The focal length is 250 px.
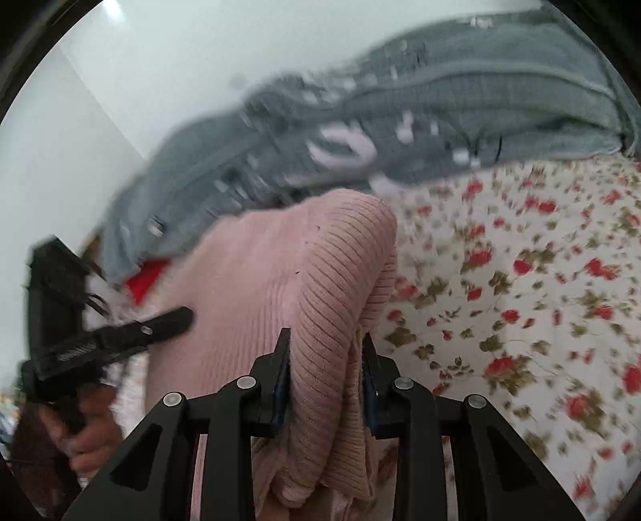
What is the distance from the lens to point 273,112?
358 mm

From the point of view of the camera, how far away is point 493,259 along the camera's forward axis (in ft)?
0.61

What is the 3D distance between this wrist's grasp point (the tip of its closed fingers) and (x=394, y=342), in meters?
0.09

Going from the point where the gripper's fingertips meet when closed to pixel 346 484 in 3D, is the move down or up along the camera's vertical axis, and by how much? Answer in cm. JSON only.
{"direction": "down", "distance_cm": 5.5}

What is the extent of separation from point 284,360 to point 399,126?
12.19 inches

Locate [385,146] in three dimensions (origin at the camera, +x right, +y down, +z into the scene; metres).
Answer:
(0.080, -0.169, 0.292)

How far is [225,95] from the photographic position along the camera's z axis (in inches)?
22.69

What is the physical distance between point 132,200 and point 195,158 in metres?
0.41

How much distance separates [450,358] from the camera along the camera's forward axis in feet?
0.51

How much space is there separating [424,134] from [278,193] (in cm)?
26.3

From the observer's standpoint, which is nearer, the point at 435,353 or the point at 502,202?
the point at 435,353

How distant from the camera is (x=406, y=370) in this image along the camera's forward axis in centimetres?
17.2

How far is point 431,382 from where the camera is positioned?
15.2 cm

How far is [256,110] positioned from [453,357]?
47.2 centimetres

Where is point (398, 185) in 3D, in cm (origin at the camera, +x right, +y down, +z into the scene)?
(10.2, -12.2, 31.8)

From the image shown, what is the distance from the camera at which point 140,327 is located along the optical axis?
14.0 cm

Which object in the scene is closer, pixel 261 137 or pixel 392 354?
pixel 392 354

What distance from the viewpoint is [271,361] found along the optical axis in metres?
0.09

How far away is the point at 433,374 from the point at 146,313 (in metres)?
0.80

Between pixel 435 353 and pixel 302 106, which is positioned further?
pixel 302 106

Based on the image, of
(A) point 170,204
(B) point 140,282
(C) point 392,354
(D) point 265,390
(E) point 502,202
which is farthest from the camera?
(B) point 140,282

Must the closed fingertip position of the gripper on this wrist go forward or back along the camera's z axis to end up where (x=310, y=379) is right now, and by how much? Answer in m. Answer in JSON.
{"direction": "back", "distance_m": 0.048}

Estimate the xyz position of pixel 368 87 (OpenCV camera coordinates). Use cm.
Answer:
(6.1, -26.3, 27.3)

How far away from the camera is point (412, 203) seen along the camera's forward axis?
296 mm

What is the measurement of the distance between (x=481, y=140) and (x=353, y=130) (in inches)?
6.96

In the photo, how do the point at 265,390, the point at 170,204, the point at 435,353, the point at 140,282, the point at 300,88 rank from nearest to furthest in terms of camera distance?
the point at 265,390 < the point at 435,353 < the point at 300,88 < the point at 170,204 < the point at 140,282

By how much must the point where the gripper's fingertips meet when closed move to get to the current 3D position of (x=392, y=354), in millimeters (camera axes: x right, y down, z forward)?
(53, 30, 61)
